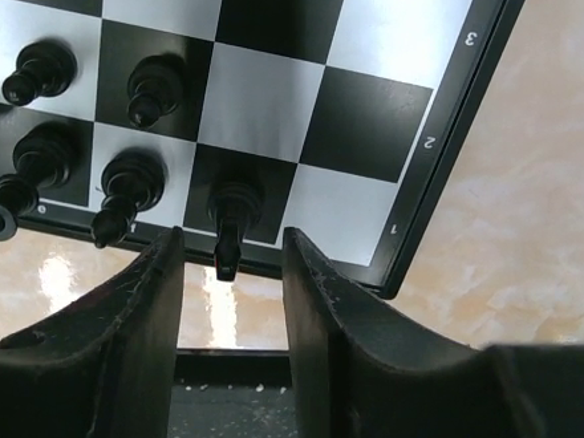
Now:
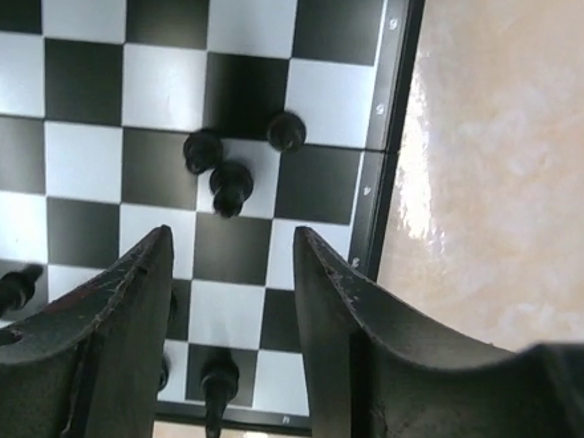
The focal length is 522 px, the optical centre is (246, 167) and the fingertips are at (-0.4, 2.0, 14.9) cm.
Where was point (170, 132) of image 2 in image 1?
out of view
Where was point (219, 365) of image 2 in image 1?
[238, 180]
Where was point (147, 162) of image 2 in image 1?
out of view
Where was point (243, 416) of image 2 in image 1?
[265, 255]
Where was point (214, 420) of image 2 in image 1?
[229, 253]
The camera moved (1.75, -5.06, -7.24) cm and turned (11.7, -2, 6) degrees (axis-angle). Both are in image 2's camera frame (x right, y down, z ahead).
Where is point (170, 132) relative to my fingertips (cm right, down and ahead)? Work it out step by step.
Same point in image 1: out of view, so can't triangulate
Depth by eye ≈ 20.5 cm
Right of the camera = (x - centre x) × depth / focal length = (170 - 246) × 20.5 / 522 = -3.0 cm
Down from the camera = (y - centre y) × depth / focal length = (132 - 167) × 20.5 / 522 = -1.4 cm
Offset = (right, down, depth) - fingertips = (-3.0, -1.4, 20.5) - (-0.4, 2.0, 14.9) = (-2.6, -3.4, 5.6) cm
Between the fingers? no
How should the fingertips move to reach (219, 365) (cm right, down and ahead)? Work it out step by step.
Same point in image 1: (238, 180)
Lens distortion: small
With the camera's turn undone = (238, 180) rotated by (-11.7, 2, -6) degrees = (263, 288)
Parallax in y = 288 - 365 = -77 px
Pixels from centre = 288 - 167 = 121 px
Depth = (focal length × move down - pixels from centre × move ahead) / parallax = (522 × (-5.06) - 121 × (-7.24)) / (-77) = (-2641.32 - (-876.04)) / (-77) = -1765.28 / (-77) = 22.9 cm
Right of the camera = (x - centre x) × depth / focal length = (219 - 246) × 22.9 / 522 = -1.2 cm
Down from the camera = (y - centre y) × depth / focal length = (365 - 167) × 22.9 / 522 = 8.7 cm
Offset = (right, down, depth) - fingertips = (-1.2, 8.7, 22.9) - (-0.4, 2.0, 14.9) = (-0.8, 6.7, 8.0) cm
Between the fingers? no
